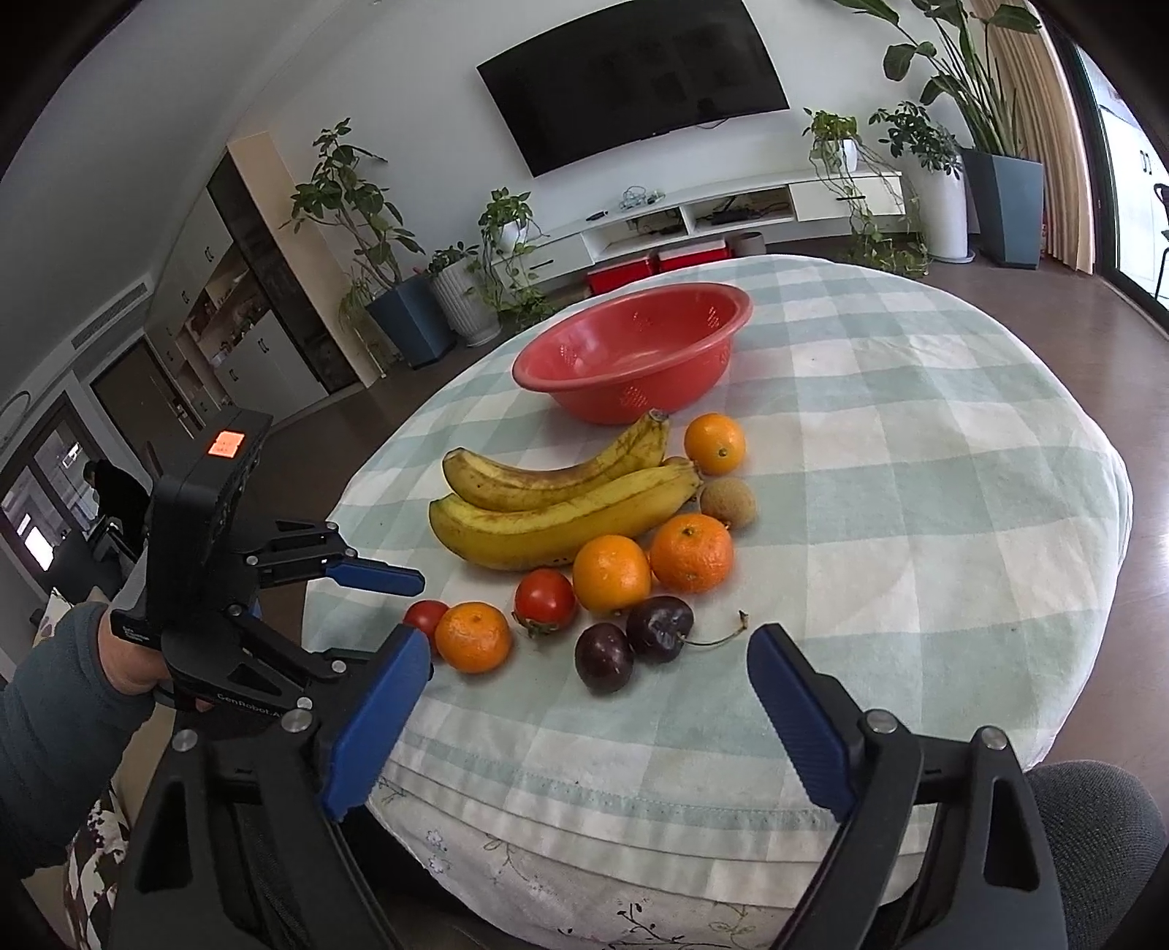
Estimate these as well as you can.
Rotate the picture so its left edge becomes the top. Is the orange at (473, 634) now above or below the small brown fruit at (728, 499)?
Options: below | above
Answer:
above
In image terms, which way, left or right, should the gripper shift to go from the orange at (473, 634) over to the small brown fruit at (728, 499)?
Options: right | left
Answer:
right
